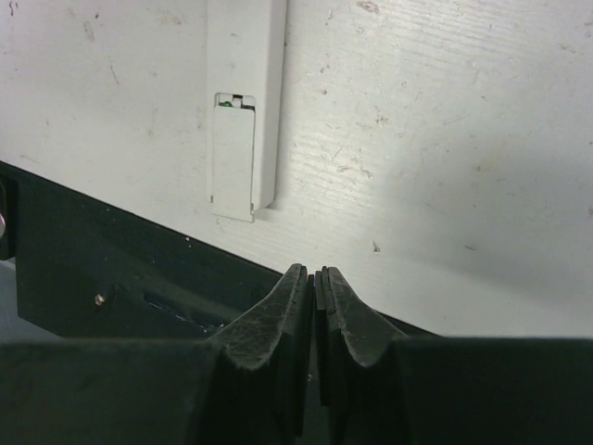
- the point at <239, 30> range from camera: 19.8cm.
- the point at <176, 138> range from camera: 25.4cm.
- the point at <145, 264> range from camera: 29.2cm.
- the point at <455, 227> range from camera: 20.8cm.
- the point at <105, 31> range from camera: 25.0cm.
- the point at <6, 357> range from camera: 3.4cm.
